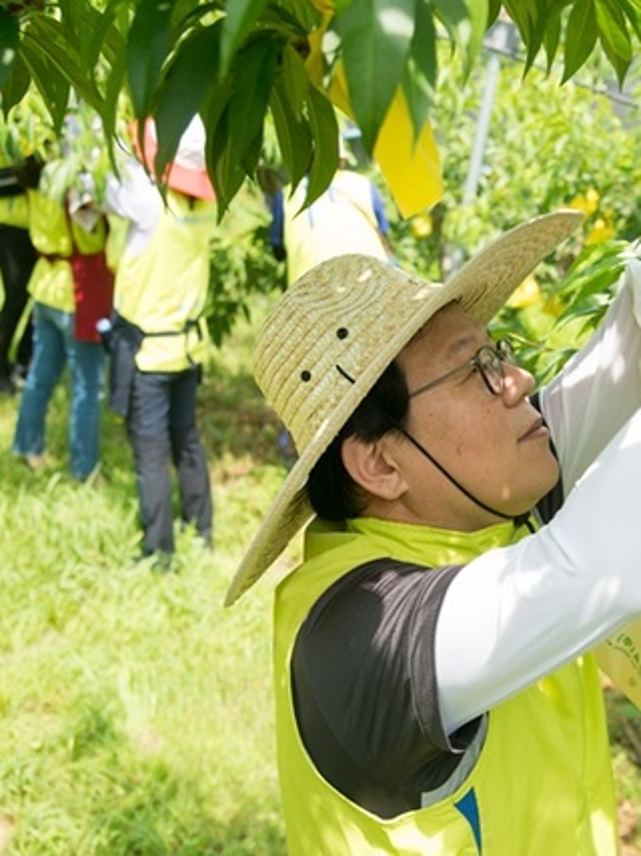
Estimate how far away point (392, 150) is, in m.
1.103
